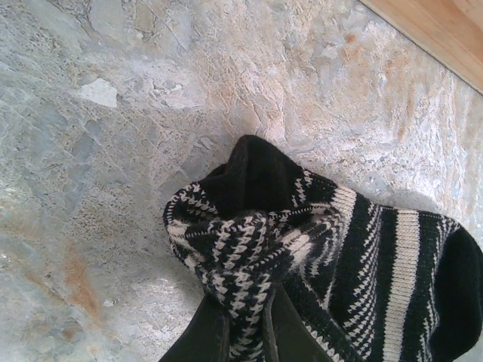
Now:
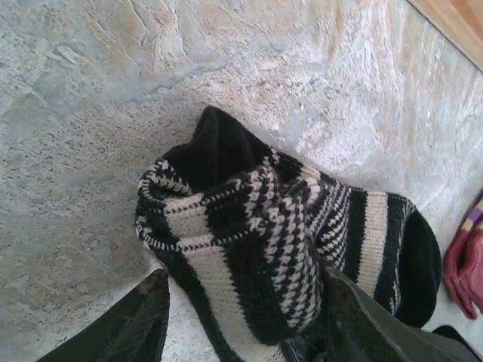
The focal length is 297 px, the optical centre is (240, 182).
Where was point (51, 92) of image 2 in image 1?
[192, 169]
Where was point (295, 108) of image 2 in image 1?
[366, 180]
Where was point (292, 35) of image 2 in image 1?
[369, 122]
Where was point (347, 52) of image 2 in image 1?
[415, 133]
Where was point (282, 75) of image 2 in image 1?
[358, 154]
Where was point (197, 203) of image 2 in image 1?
moved
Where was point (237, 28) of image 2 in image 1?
[326, 119]
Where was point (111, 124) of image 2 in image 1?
hidden
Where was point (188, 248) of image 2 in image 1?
moved
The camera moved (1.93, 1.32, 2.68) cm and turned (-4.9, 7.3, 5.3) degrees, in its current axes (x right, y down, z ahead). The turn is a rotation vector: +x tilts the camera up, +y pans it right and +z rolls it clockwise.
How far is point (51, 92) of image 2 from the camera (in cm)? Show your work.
Match in image 1: (192, 169)
Lens distortion: small
Corrected for the turn = (192, 169) rotated by (4.9, -7.3, -5.3) degrees = (149, 149)
Disparity in x = 149 - 51 = 98 px
Pixels from centre = 149 - 240 = -91 px
Depth = (focal length * move right - pixels from centre * move ahead) / disparity = (297 * 1.93 - (-91) * 2.68) / 98 = (573.21 - (-243.88)) / 98 = 817.09 / 98 = 8.3 cm
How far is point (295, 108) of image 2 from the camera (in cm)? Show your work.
Match in image 1: (366, 180)
Lens distortion: small
Corrected for the turn = (366, 180) rotated by (4.9, -7.3, -5.3) degrees = (322, 146)
Disparity in y = 146 - 108 = 38 px
Pixels from centre = 146 - 182 = -36 px
Depth = (focal length * move down - pixels from centre * move ahead) / disparity = (297 * 1.32 - (-36) * 2.68) / 38 = (392.04 - (-96.48)) / 38 = 488.52 / 38 = 12.9 cm
